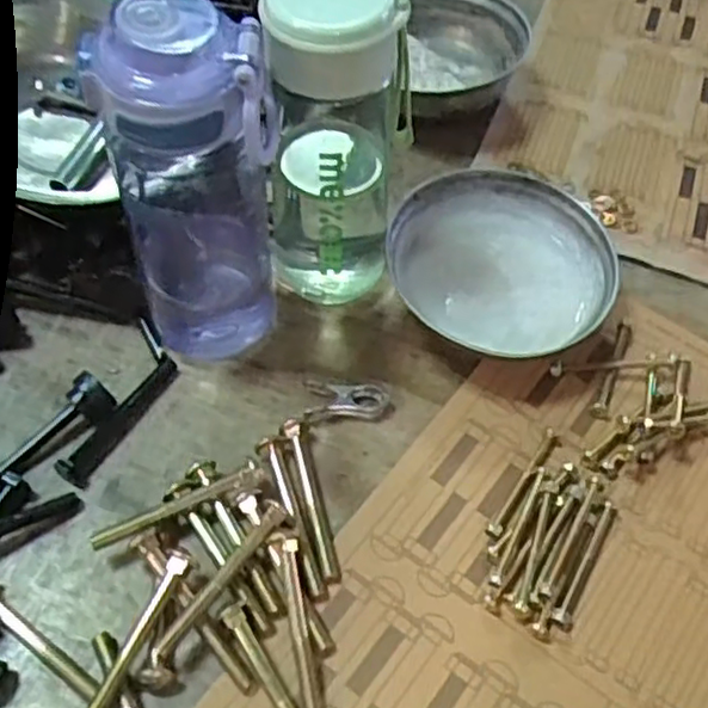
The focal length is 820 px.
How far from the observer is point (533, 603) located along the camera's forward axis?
0.42 meters

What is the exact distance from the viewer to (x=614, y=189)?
605mm

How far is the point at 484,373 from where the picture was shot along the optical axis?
51.2 cm

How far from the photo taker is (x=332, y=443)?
488 millimetres

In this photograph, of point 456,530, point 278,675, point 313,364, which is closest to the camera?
point 278,675

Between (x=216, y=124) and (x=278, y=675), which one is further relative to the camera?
(x=278, y=675)

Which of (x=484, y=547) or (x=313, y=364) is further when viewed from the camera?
(x=313, y=364)

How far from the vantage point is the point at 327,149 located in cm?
50.5

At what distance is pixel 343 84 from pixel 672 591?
316mm

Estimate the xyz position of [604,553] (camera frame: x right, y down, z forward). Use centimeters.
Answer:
(13.7, 10.9, 44.4)

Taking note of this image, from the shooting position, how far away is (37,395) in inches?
19.96

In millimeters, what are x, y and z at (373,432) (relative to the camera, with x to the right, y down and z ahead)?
(12, 48, 494)

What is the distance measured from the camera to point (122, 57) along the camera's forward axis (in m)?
0.36

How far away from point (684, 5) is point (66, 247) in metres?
0.61

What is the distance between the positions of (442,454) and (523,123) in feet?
1.02

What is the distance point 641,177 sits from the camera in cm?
61.0

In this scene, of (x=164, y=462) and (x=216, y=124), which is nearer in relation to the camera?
(x=216, y=124)

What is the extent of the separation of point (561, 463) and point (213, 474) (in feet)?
0.66

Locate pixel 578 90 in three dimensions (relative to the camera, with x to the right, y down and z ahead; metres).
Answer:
(0.188, -0.221, 0.679)

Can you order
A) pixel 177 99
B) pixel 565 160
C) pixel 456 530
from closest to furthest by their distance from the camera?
pixel 177 99
pixel 456 530
pixel 565 160

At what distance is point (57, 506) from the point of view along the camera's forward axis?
466 millimetres

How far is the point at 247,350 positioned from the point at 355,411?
0.277 feet

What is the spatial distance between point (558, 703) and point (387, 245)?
28.0 centimetres
